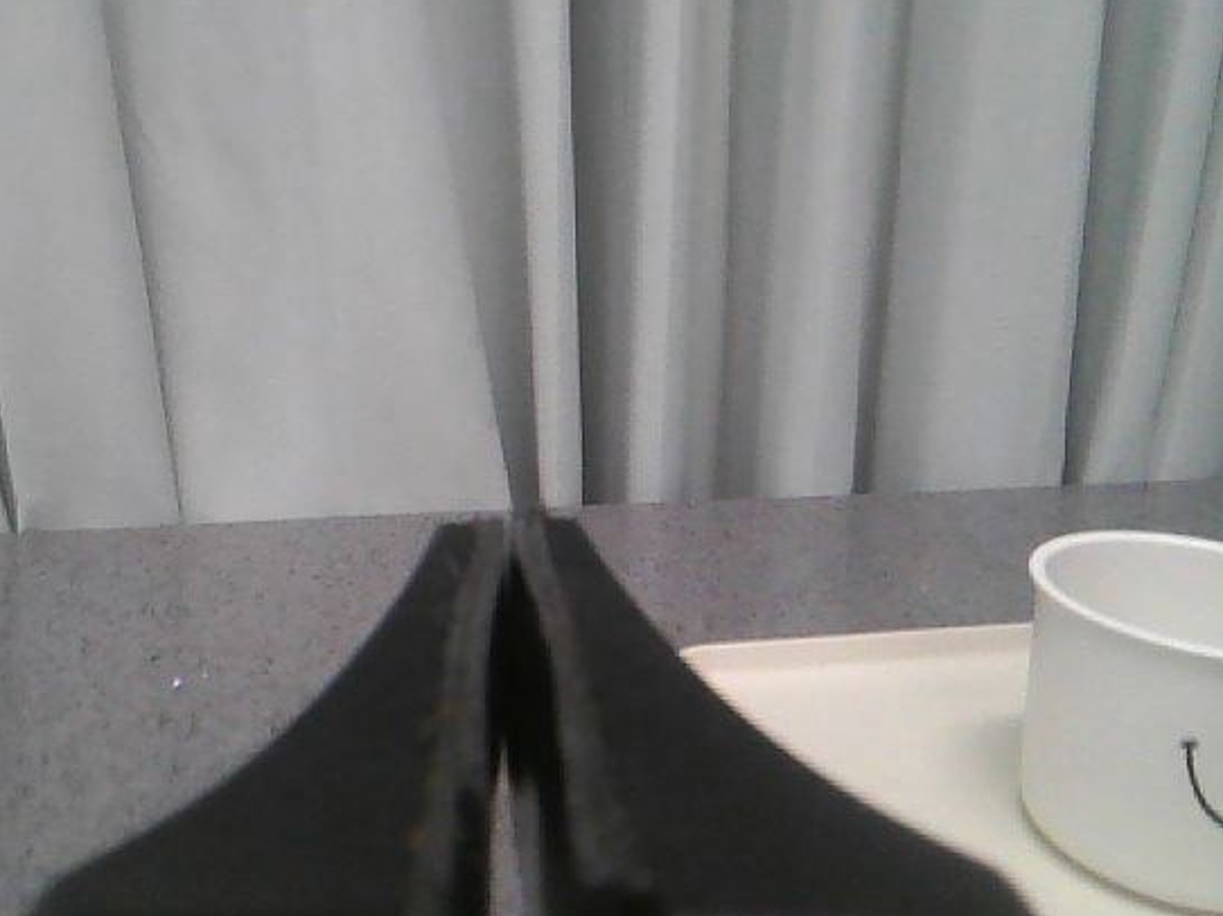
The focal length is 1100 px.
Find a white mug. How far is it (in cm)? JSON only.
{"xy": [1122, 763], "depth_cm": 31.8}
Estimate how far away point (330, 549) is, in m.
0.594
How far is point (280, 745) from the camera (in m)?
0.072
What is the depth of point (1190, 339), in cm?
69.5
